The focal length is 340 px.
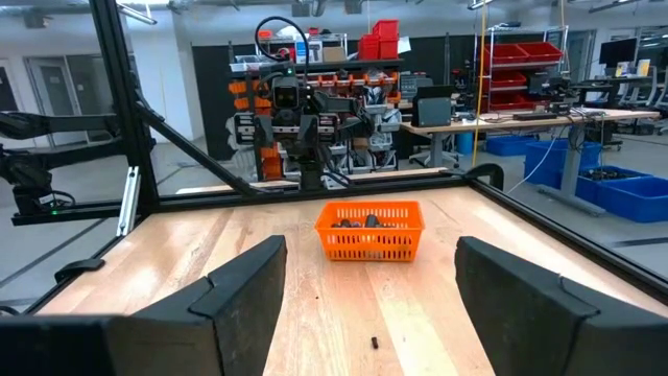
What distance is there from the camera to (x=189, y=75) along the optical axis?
14.675 ft

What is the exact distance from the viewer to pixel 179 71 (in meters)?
4.445

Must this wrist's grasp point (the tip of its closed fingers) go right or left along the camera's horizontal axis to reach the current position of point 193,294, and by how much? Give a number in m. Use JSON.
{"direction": "left", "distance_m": 0.039}

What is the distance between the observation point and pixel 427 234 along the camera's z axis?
561 millimetres

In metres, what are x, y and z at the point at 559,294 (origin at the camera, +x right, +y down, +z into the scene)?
(0.045, 0.021, 0.067)

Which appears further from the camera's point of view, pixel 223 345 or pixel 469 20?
pixel 469 20

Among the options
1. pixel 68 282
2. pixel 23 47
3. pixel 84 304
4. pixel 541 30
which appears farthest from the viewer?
pixel 541 30

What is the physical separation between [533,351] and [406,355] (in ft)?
0.900

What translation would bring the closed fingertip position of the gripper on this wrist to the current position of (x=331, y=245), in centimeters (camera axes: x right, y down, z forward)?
(-1.8, 6.0, 37.4)

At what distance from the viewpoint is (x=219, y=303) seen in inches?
2.51

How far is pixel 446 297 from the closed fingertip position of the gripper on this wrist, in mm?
329

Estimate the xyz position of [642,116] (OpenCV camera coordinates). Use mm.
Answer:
(2192, -531, 2411)

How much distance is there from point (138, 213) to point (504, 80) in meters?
4.554

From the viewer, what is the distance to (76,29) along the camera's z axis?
12.972ft

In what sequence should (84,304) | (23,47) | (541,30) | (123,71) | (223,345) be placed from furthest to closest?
(541,30) → (23,47) → (123,71) → (84,304) → (223,345)

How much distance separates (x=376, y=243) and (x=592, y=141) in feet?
11.051

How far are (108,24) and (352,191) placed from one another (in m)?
0.582

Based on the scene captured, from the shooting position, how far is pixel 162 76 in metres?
4.457

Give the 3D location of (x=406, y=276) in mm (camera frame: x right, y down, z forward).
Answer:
(92, 112, 444)

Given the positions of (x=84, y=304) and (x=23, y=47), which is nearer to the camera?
(x=84, y=304)

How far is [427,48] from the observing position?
4.258 meters

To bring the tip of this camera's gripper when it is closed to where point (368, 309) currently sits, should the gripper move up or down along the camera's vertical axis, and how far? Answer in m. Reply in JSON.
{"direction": "down", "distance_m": 0.117}

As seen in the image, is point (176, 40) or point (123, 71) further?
point (176, 40)

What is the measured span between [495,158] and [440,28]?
73.35 inches

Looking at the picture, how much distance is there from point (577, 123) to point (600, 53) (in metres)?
2.900

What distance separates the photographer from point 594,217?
8.424 feet

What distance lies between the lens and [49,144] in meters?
0.778
